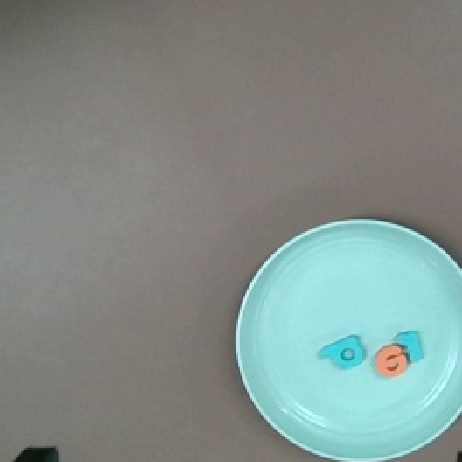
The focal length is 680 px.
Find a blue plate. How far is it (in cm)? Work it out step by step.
Position in the image: (361, 319)
Endpoints: (360, 219), (360, 461)
Size in pixels = 461 - 219 = 242 px
True size ≈ 20.1 cm
Depth = focal length × true size / size in pixels = 680 × 20.1 / 242 = 56.5 cm
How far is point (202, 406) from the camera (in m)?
0.58
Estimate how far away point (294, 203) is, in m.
0.56
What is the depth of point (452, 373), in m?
0.56
